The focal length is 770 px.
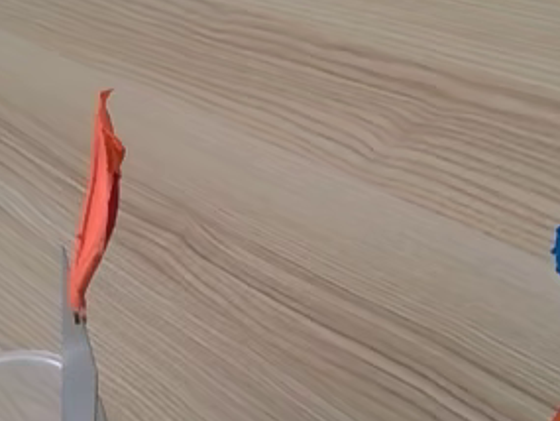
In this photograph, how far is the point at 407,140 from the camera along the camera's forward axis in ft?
1.212

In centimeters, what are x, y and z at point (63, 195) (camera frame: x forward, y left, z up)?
(44.3, 12.2, 0.8)

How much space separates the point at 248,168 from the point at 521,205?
0.143 m

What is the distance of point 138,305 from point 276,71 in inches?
6.25

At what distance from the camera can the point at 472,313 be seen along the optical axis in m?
0.297

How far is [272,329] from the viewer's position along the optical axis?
1.082 feet

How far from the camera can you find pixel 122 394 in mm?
339

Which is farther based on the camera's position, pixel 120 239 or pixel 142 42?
pixel 142 42

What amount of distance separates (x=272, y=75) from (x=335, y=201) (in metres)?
0.112

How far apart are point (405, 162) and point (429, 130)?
0.069ft

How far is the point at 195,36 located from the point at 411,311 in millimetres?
266

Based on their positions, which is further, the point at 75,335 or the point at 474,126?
the point at 474,126

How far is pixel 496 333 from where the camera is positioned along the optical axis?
0.289 metres

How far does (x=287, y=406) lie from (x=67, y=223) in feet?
0.602

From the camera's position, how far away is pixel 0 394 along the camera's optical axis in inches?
9.89

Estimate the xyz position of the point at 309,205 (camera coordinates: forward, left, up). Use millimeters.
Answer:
(367, -14, 2)

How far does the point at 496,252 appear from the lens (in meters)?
0.311

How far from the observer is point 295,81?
43.0 cm

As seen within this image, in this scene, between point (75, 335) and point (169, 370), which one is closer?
point (75, 335)

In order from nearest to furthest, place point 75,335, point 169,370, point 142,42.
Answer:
point 75,335
point 169,370
point 142,42

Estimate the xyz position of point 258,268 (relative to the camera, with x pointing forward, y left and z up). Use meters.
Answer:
(0.354, 0.009, -0.027)

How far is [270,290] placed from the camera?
0.344 m

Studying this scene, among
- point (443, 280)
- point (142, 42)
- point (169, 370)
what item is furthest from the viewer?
point (142, 42)
